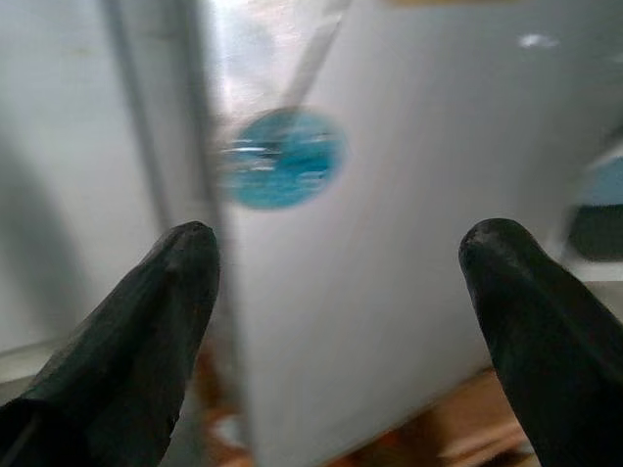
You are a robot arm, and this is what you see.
The distance separating the blue round sticker at (282, 159) and point (295, 67) is roughly 5.5cm.
From the viewpoint of this photo, the blue round sticker at (282, 159) is 24.7cm away.
The distance from point (548, 334) to point (245, 237) is 21.9cm.
From the viewpoint of this photo, point (548, 334) is 6.8cm away.
Measured from the camera, point (190, 299) is 8.2cm away.
The estimated depth of point (583, 316) from the camera is 6.4cm.
Point (190, 299) and point (274, 158) sit about 17.3cm from each other.
